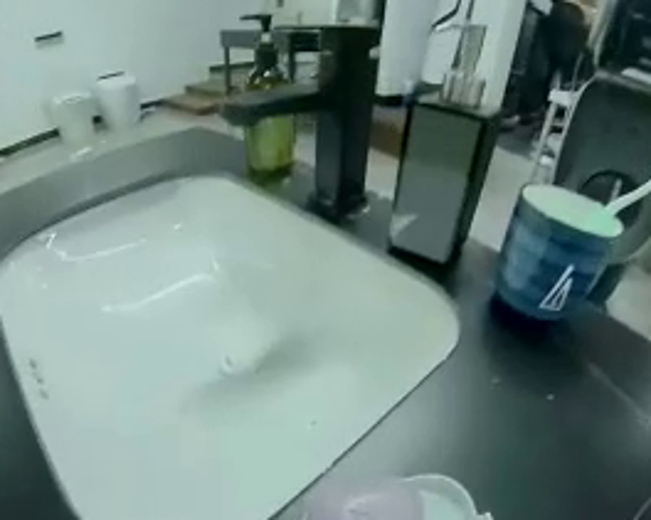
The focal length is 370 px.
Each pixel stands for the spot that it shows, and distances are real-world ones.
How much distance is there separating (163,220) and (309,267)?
0.18 metres

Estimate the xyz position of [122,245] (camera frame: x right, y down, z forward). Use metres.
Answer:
(-0.200, -0.022, 0.358)

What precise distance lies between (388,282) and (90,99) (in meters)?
4.84

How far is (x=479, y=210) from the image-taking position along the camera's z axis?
2259mm

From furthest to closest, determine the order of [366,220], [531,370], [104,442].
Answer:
[366,220] > [531,370] > [104,442]

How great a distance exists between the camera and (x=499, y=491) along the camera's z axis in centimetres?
15.5

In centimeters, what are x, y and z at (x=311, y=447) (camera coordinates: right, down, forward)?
(-0.9, 9.8, 18.0)

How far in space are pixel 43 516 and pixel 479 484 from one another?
23.7 centimetres

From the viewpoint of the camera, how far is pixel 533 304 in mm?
256

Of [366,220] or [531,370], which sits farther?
[366,220]

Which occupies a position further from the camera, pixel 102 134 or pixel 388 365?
pixel 102 134

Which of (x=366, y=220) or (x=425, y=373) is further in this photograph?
(x=366, y=220)

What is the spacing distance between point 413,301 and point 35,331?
30.2 cm

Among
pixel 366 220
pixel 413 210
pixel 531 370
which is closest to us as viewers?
pixel 531 370

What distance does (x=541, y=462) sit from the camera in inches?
6.53

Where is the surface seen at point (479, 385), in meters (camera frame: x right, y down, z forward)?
(0.098, 0.076, 0.214)

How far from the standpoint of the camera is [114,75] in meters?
4.12

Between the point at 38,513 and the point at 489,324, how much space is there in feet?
1.04

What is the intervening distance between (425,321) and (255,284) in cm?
13.9

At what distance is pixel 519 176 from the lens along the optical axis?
241.1 cm

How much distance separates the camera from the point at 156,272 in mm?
321

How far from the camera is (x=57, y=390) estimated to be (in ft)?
0.70

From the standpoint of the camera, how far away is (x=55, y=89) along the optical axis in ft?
12.37
